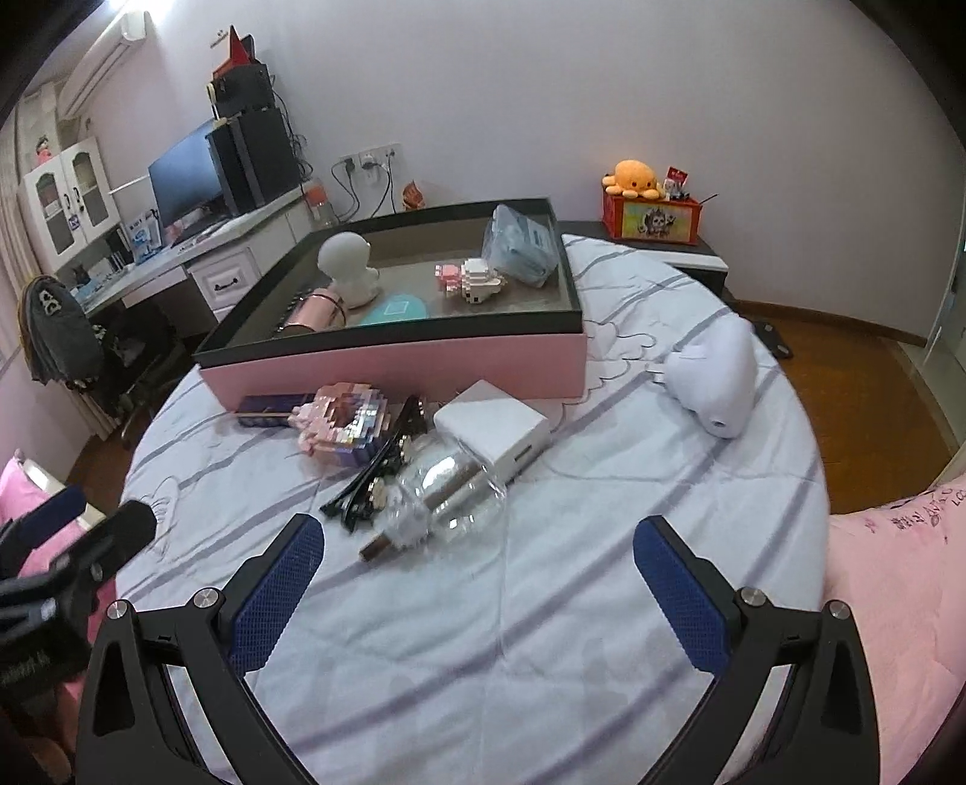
Q1. What would the coordinates of the black hair clip be in the camera's reference frame (x right, y forward, z up), in inches?
A1. (-2.1, 7.6, -1.2)

